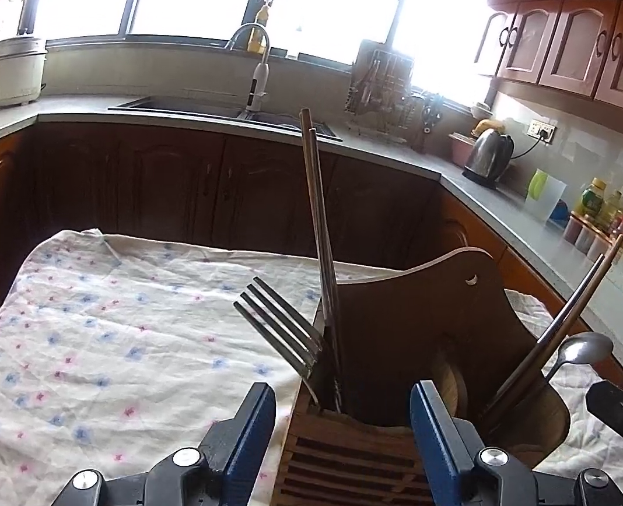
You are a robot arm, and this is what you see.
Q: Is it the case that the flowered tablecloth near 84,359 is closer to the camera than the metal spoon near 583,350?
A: nope
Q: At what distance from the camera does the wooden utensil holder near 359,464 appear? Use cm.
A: around 15.9 cm
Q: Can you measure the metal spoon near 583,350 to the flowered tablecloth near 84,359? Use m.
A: around 0.373 m
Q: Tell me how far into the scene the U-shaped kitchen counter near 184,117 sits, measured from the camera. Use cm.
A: around 102.6 cm
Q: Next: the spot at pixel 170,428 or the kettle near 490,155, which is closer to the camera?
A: the spot at pixel 170,428
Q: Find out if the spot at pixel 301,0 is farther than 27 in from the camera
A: yep
